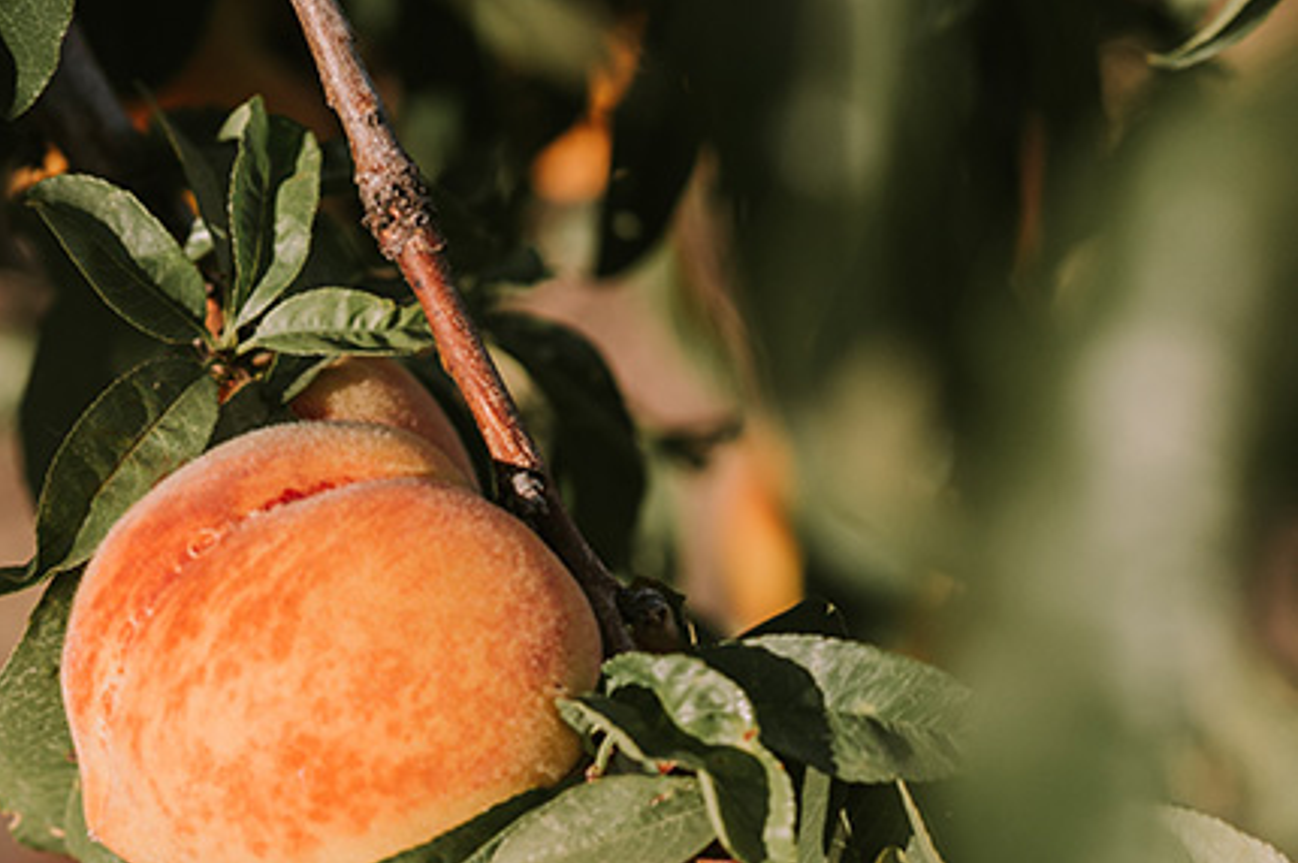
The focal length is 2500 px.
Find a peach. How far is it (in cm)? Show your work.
Position in the image: (315, 665)
Edge pixels: (79, 761), (556, 562)
Size in the image = √((556 - 79)² + (761 - 562)²) = 517 px
True size ≈ 7.5 cm
Distance from the camera = focal length · true size / size in the image = 2500 · 7.5 / 517 = 36.3 cm
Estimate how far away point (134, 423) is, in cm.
40.0
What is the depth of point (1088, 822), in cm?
22.9
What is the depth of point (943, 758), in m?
0.351
